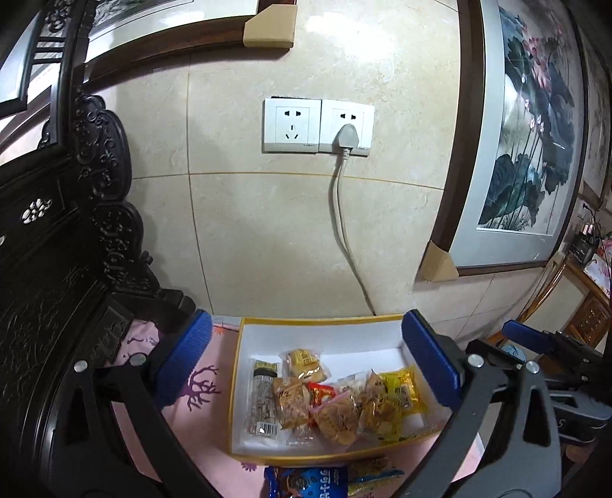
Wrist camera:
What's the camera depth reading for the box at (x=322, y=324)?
0.38 meters
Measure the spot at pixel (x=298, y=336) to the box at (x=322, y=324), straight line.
0.05 meters
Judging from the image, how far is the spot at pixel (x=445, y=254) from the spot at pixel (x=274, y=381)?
0.40 meters
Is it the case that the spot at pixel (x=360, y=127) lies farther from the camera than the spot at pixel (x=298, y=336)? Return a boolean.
False
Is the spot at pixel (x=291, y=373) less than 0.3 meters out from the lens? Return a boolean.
False
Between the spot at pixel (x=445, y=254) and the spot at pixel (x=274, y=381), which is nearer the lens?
The spot at pixel (x=274, y=381)
